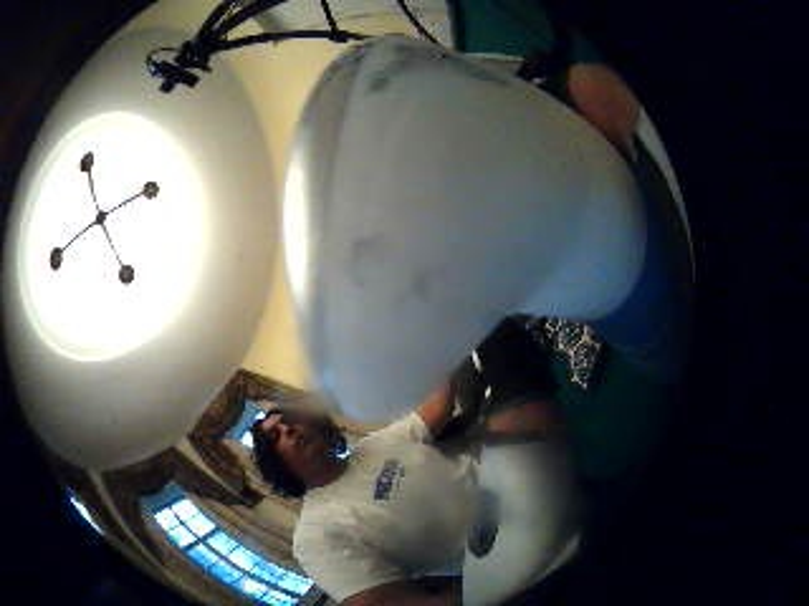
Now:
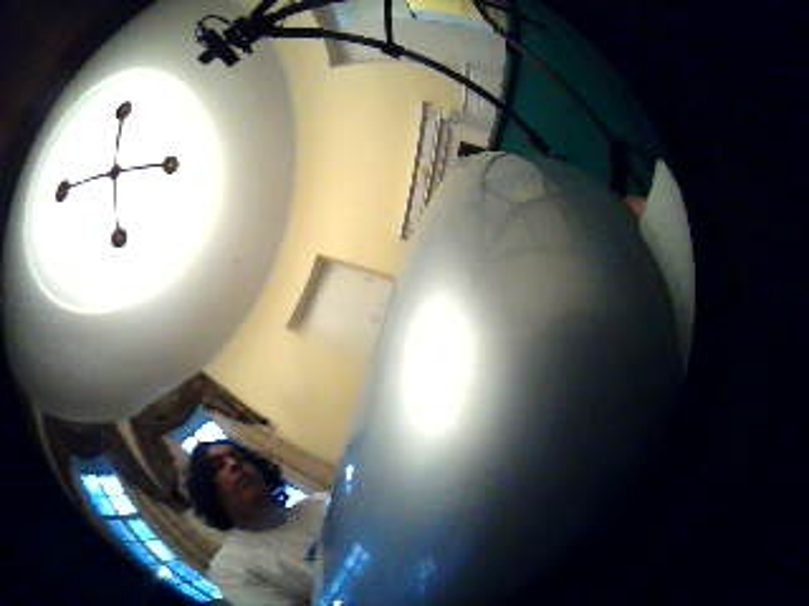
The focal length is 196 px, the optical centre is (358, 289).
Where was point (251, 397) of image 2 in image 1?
[291, 375]
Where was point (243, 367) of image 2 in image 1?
[277, 350]
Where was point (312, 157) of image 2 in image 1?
[282, 134]
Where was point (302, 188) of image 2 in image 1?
[281, 167]
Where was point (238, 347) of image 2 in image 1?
[267, 334]
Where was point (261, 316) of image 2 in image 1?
[279, 300]
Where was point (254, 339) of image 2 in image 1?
[279, 323]
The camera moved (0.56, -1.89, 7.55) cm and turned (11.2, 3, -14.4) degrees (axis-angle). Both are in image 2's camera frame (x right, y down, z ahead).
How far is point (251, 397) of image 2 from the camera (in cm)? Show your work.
Match in image 1: (291, 375)
Lens distortion: too large to triangulate
Estimated depth ≈ 242.1 cm
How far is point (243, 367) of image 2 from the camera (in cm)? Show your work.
Match in image 1: (277, 350)
Lens distortion: too large to triangulate
Estimated depth ≈ 273.7 cm
